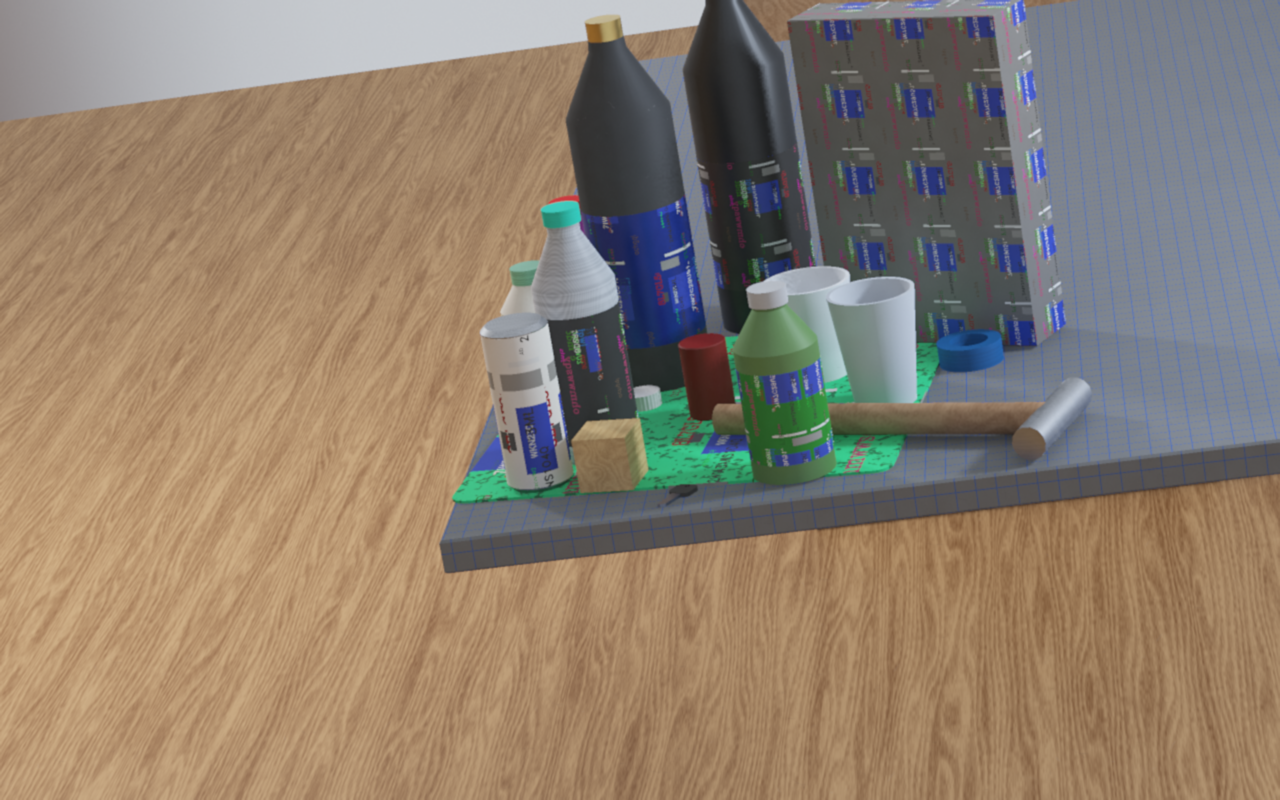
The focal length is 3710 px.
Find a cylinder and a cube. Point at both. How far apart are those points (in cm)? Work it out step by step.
Cylinder: at (706, 374), depth ~ 298.6 cm
Cube: at (609, 455), depth ~ 286.4 cm
Offset in the image plane ~ 10.0 cm
Depth offset = 298.6 - 286.4 = 12.2 cm
Distance = sqrt(offset in the image plane**2 + depth offset**2) = sqrt(10.0**2 + 12.2**2) = 15.8 cm
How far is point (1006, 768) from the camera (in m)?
3.864
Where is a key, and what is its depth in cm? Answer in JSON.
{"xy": [678, 493], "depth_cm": 284.2}
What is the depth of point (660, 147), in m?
3.039
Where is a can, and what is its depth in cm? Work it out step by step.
Location: (527, 402)
Opposite edges: (511, 314), (543, 491)
Span in pixels = sqrt((543 - 511)**2 + (491 - 314)**2) = 180 px
Actual span ~ 14.1 cm
Depth = focal length * actual span / span in pixels = 3710 * 14.1 / 180 = 290.6 cm
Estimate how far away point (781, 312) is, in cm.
280.3
